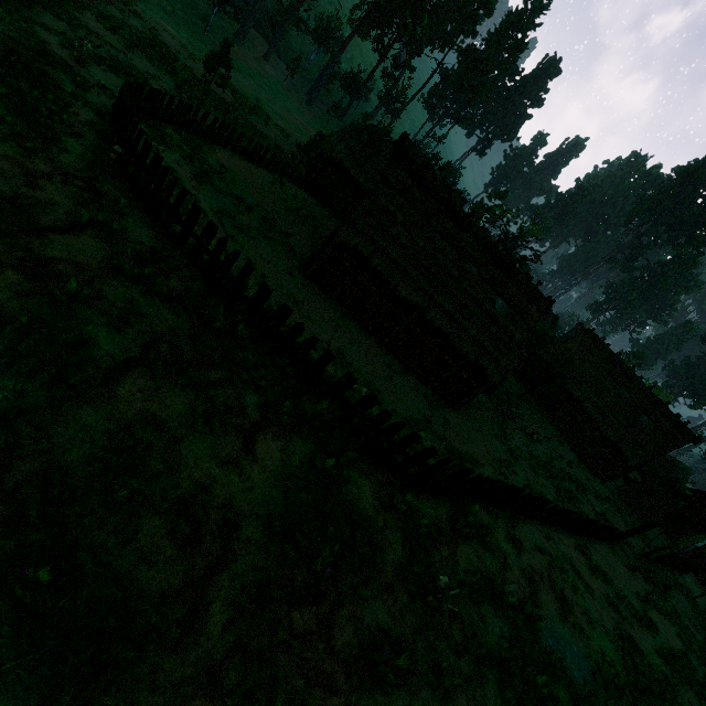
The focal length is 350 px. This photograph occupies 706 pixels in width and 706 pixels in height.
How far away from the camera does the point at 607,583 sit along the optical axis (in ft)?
50.3

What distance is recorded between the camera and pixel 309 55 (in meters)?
63.7

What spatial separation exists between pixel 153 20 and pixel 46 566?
37.7 metres

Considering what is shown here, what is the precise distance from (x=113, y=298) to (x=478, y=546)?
34.8ft

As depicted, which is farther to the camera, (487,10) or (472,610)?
(487,10)

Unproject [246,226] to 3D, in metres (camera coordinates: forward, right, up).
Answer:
(18.22, -5.49, 6.52)

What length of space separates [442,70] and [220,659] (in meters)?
85.1

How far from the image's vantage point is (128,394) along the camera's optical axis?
4.82 metres

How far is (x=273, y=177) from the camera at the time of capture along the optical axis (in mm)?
22656

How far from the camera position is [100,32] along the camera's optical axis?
18406mm

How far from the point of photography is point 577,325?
52625mm

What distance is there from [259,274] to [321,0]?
8143 cm

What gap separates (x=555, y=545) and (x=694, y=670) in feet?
26.1

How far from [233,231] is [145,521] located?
15.4 m

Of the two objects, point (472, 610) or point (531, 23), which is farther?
point (531, 23)

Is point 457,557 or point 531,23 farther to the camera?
point 531,23

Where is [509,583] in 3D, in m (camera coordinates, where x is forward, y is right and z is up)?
(9.94, 4.39, -6.47)

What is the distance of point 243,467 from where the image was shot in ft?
17.7

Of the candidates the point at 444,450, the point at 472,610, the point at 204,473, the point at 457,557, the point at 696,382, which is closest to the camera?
the point at 204,473

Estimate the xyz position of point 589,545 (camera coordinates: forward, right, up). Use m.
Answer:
(17.30, 11.59, -9.43)

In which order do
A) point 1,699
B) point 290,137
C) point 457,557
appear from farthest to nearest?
1. point 290,137
2. point 457,557
3. point 1,699

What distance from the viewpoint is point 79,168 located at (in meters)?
8.06

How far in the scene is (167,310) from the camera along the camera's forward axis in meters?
6.28
